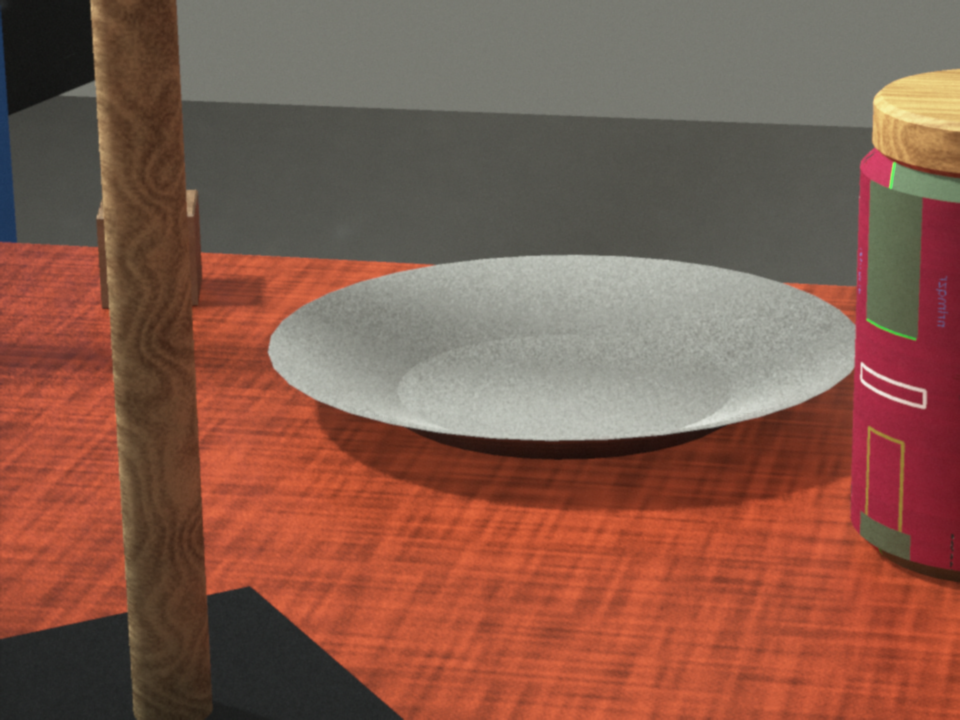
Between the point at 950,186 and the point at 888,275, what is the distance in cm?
3.2

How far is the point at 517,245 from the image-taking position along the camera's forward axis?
442.8 centimetres

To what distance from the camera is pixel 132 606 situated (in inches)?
25.27

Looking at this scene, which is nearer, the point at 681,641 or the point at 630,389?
the point at 681,641

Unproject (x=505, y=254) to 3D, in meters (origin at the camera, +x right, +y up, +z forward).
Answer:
(0.040, 0.165, 4.381)

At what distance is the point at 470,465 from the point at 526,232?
3.657 meters

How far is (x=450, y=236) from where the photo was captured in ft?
14.709

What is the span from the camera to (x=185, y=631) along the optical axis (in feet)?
2.105

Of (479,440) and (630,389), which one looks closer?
(479,440)

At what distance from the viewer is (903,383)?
2.447 feet

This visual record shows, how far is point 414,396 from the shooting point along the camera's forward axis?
2.952ft

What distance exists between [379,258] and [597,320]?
341.7cm

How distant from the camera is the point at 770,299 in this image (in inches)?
37.31

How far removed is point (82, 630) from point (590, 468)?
0.657 ft

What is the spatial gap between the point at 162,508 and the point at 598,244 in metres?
3.811

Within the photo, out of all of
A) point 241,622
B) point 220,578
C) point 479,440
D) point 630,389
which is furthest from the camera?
point 630,389

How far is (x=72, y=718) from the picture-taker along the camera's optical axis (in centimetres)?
65.3

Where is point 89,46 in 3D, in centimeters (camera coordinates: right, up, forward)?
(-77.9, 62.5, 556.9)

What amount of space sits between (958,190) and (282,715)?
22.3 centimetres

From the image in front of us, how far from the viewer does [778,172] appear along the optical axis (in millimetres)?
4833

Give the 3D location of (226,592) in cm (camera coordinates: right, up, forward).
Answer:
(-6.6, -6.0, 72.3)

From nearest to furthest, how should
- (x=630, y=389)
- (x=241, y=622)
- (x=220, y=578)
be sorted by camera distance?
(x=241, y=622)
(x=220, y=578)
(x=630, y=389)
